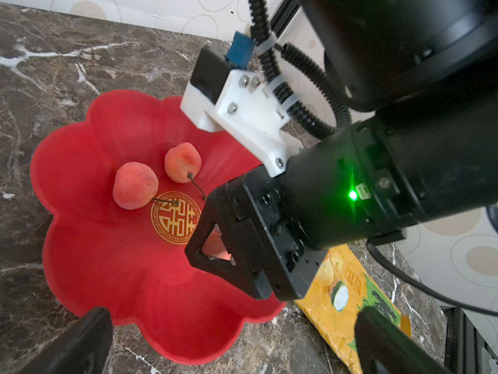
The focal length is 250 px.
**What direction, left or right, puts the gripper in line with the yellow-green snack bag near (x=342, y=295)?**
Right

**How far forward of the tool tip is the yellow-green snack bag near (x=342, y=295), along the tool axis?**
162 mm

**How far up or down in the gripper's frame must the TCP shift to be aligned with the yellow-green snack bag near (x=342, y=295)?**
Down 184 mm

